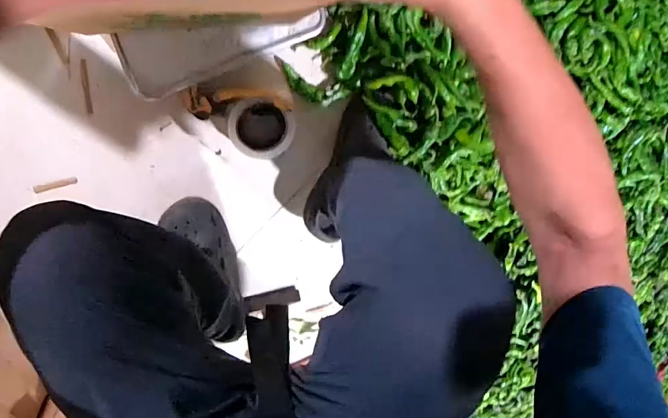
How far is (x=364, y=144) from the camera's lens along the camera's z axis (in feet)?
2.18

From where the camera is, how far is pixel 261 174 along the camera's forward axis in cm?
68.0

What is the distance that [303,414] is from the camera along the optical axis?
38.4 centimetres

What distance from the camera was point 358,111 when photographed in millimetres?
669

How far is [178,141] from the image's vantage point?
2.051 feet

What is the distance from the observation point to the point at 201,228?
0.65 meters

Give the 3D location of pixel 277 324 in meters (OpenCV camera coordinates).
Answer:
(-0.068, 0.148, 0.505)

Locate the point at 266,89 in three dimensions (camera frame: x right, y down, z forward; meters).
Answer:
(-0.100, -0.179, 0.593)

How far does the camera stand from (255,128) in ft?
2.00

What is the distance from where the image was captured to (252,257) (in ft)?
2.40

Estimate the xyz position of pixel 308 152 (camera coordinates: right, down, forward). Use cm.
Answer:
(-4.3, -9.4, 68.4)

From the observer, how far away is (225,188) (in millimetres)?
672
